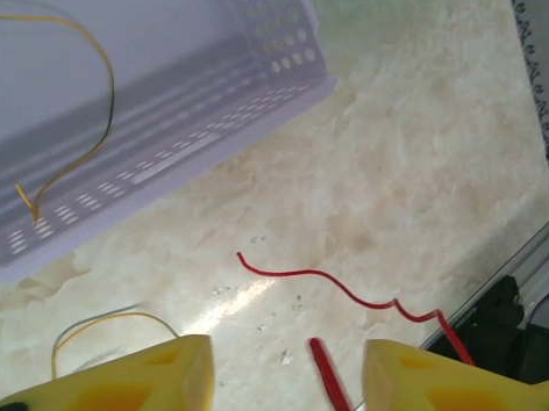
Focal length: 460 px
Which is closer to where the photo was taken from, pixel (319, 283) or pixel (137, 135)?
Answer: pixel (137, 135)
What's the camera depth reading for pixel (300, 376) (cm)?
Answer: 43.1 centimeters
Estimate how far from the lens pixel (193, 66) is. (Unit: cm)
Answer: 35.3 centimeters
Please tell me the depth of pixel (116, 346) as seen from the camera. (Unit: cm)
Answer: 34.4 centimeters
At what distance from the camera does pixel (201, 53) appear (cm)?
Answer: 35.5 centimeters
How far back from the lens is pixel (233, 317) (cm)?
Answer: 39.0 centimeters
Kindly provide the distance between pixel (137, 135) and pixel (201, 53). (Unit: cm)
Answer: 8.2 centimeters
